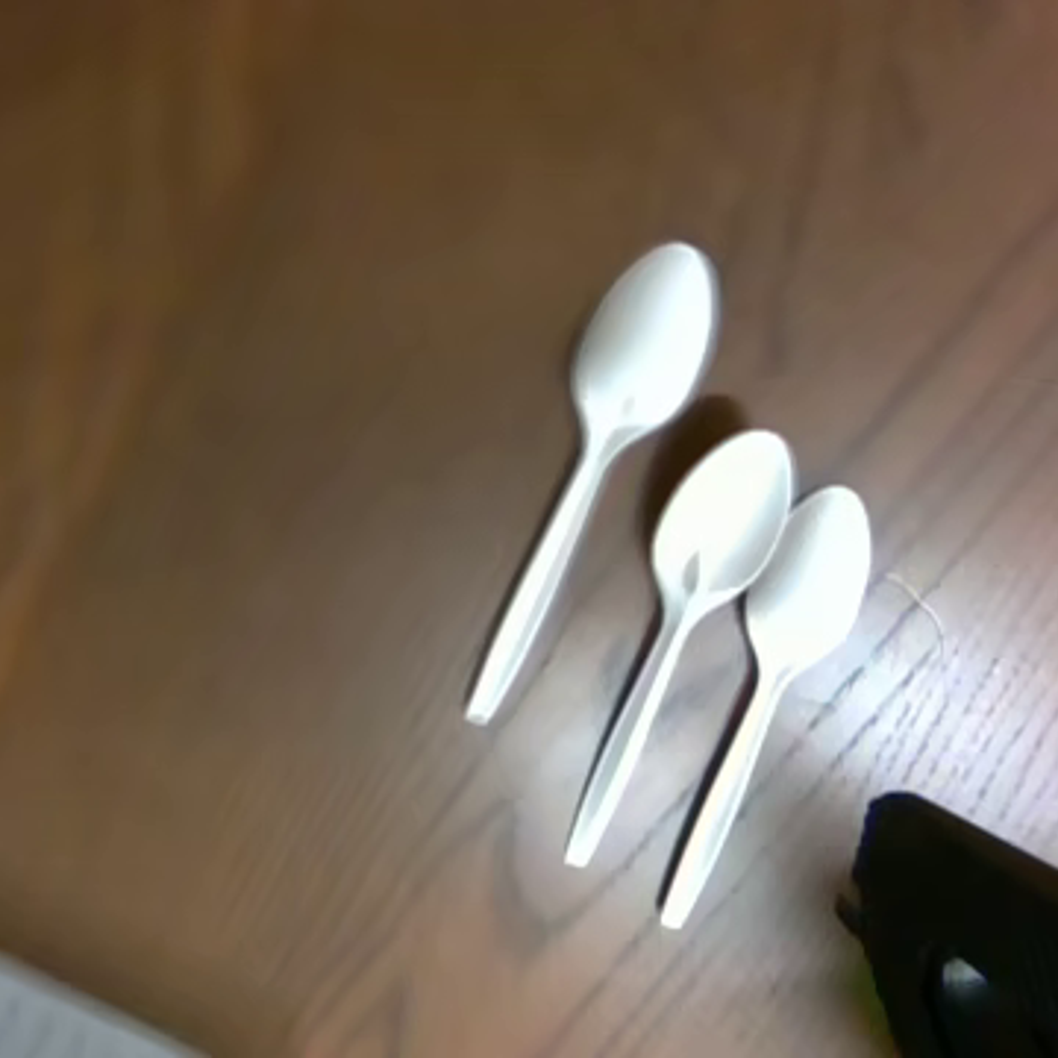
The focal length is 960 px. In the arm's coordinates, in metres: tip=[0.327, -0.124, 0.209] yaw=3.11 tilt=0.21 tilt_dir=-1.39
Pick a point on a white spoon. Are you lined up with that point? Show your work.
White spoon: pixel (724, 518)
Spot straight below the gripper: (425, 480)
Gap right in the image: about 0.096 m
Gap up in the image: about -0.011 m
Image right, in the arm's axes = (cos(yaw), sin(yaw)) = (cos(3.11), sin(3.11)) = (-1.000, 0.032)
Image up, in the arm's axes = (-sin(yaw), cos(yaw)) = (-0.032, -1.000)
Move = gap right * image right + gap up * image up = 0.096 * (-1.000, 0.032) + (-0.011) * (-0.032, -1.000) = (-0.096, 0.014) m
Target = tip + move = (0.327, -0.124) + (-0.096, 0.014) = (0.231, -0.110) m
Length of the move = sqrt((-0.096)^2 + 0.014^2) = 0.097 m
Lined up (within 0.02 m)? 0.097 >= 0.02, so no
